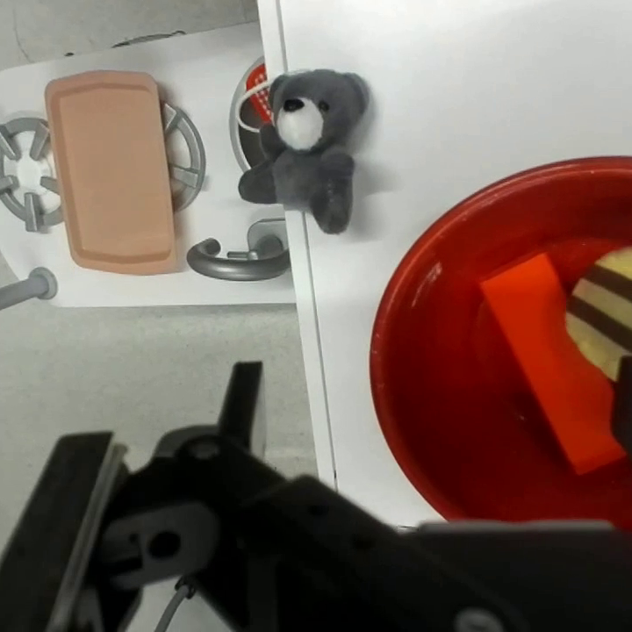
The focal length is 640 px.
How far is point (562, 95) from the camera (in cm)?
25.0
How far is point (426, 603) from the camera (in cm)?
7.3
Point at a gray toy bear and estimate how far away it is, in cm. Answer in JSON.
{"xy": [305, 175], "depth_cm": 25.7}
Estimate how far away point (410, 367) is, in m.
0.26
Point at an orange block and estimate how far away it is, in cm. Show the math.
Pixel: (556, 365)
Opposite edges: (512, 267), (607, 465)
Apparent size = √((607 - 512)² + (465 - 267)²) = 220 px
Physical size ≈ 8.9 cm
Distance = focal length · physical size / apparent size = 640 · 8.9 / 220 = 25.9 cm
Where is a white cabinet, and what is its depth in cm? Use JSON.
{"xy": [556, 79], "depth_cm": 24.9}
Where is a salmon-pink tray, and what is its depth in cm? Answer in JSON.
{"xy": [117, 175], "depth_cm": 72.2}
